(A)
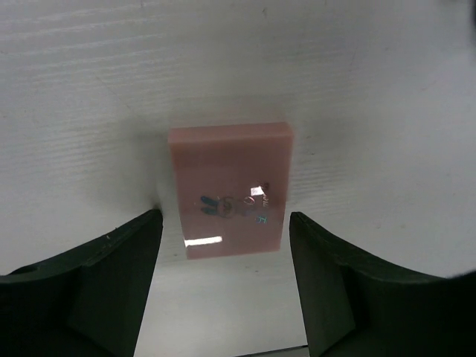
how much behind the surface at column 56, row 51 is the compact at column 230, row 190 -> ~3.4 cm
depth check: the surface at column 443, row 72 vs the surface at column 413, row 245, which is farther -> The surface at column 413, row 245
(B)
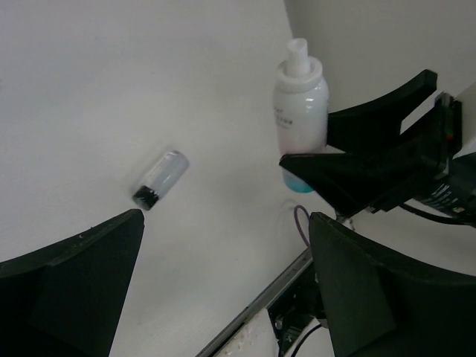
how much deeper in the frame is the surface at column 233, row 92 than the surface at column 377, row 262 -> ~45.6 cm
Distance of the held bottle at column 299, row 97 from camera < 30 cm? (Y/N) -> Y
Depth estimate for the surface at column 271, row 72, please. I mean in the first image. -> ~10.9 cm
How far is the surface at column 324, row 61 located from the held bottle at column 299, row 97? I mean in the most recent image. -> ~61.3 cm
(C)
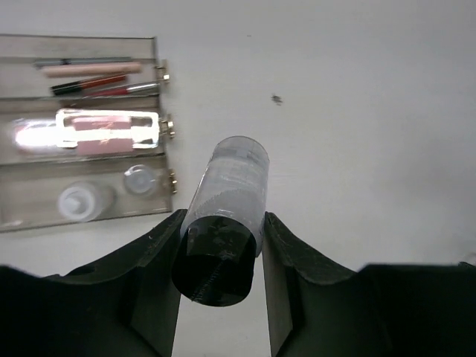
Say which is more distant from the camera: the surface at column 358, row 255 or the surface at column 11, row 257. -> The surface at column 358, row 255
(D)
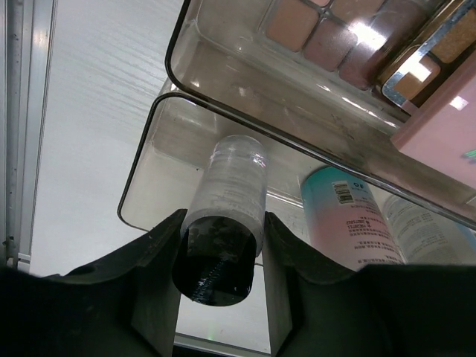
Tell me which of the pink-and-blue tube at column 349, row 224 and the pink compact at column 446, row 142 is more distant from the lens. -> The pink-and-blue tube
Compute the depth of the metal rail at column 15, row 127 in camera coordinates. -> ~21.3 cm
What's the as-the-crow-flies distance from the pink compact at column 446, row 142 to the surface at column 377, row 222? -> ~5.0 cm
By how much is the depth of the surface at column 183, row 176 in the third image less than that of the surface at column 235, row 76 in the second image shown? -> 8.8 cm
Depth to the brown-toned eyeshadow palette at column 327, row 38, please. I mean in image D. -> ~13.1 cm
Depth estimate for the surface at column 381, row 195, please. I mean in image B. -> ~22.4 cm
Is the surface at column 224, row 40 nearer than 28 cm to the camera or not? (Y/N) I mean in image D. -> Y
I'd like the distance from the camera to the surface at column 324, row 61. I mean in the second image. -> ~74.0 cm
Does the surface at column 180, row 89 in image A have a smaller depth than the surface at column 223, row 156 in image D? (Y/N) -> Y
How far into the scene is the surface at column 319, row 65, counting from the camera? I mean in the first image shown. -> ~11.0 cm
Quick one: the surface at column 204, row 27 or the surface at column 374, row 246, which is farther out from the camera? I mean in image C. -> The surface at column 374, row 246
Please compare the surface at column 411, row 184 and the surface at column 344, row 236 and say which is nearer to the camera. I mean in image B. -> The surface at column 344, row 236
